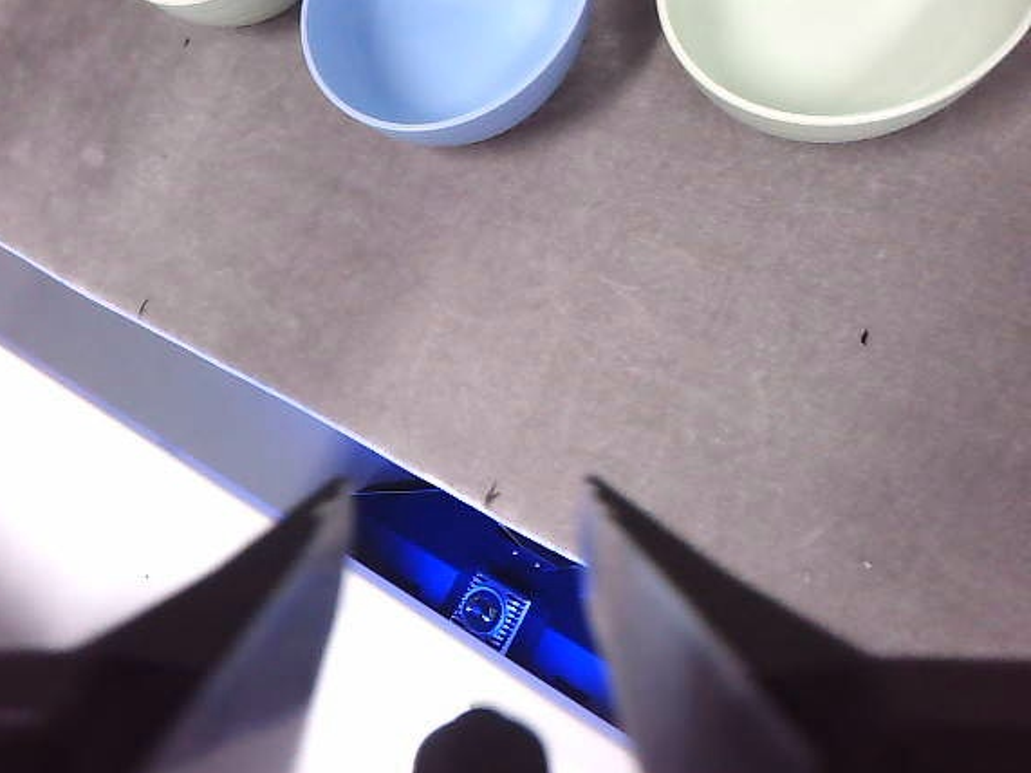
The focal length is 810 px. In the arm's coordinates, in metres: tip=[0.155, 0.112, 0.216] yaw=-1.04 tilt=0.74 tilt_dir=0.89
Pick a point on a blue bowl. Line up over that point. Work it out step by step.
Blue bowl: at (443, 17)
Where the gripper would land: (618, 561)
Gap right in the picture ≈ -0.076 m
Gap up in the picture ≈ 0.267 m
Picture right, in the arm's axes = (cos(yaw), sin(yaw)) = (cos(-1.04), sin(-1.04)) = (0.506, -0.862)
Picture up, in the arm's axes = (-sin(yaw), cos(yaw)) = (0.862, 0.506)
Move = gap right × picture right + gap up × picture up = -0.076 × (0.506, -0.862) + 0.267 × (0.862, 0.506) = (0.192, 0.201) m
Goal = tip + move = (0.155, 0.112) + (0.192, 0.201) = (0.347, 0.313) m
Length of the move = √(0.192² + 0.201²) = 0.278 m
Lined up before the move (within 0.02 m)? 0.278 ≥ 0.02, so no
